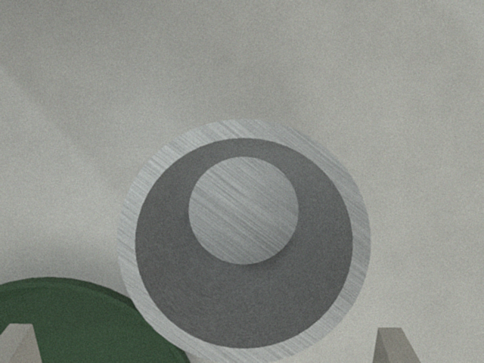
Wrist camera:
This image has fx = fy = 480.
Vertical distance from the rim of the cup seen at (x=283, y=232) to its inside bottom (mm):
44
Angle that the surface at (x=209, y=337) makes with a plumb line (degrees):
11
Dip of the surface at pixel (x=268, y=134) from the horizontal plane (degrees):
0
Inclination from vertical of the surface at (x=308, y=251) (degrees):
13
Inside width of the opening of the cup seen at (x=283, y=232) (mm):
59
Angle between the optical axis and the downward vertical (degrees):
9
